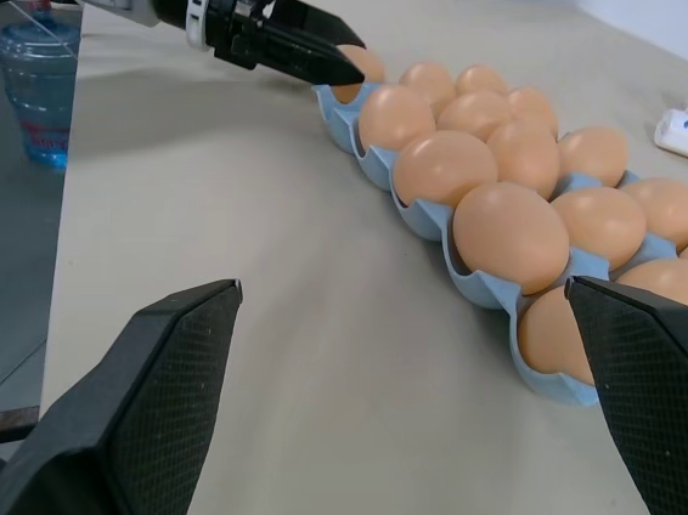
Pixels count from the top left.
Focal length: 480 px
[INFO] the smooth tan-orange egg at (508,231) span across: 4.9 centimeters
